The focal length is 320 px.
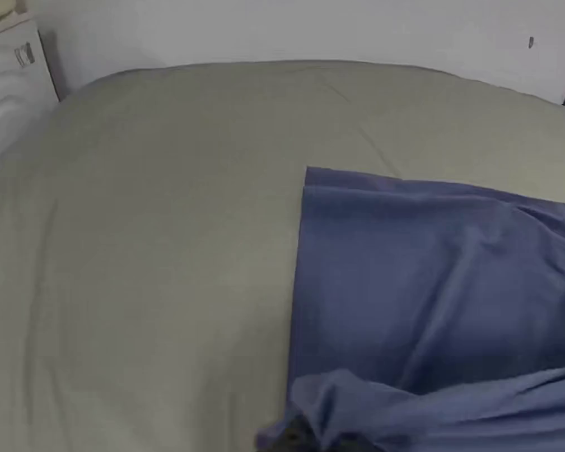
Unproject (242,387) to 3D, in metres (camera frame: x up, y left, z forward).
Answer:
(-0.109, 0.030, 0.197)

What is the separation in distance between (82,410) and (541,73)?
4.520 feet

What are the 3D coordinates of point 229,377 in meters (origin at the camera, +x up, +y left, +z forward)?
(-0.104, 0.040, 0.203)

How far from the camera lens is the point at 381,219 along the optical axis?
28.7 centimetres

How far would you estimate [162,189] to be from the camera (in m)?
0.375

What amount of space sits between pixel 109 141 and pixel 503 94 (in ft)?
3.223

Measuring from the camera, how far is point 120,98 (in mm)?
690

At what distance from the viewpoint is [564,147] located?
0.506m

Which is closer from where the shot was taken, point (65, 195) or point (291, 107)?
point (65, 195)

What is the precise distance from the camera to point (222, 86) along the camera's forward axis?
673 millimetres

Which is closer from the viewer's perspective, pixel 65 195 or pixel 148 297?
pixel 148 297

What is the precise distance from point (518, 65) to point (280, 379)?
1.181 m

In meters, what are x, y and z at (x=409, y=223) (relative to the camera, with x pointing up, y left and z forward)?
(0.005, -0.115, 0.277)

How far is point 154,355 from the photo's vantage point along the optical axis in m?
0.218

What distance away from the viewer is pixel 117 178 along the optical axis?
405mm

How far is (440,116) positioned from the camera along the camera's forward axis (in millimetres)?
544

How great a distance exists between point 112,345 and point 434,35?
3.529 feet

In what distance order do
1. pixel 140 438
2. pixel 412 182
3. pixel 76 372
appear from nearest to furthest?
1. pixel 140 438
2. pixel 76 372
3. pixel 412 182

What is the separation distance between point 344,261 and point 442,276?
3.13 inches

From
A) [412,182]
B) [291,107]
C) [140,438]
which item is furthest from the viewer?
[291,107]

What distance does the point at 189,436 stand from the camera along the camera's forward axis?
0.569 ft

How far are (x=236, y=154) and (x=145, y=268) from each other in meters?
0.203

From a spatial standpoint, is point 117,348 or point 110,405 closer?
point 110,405
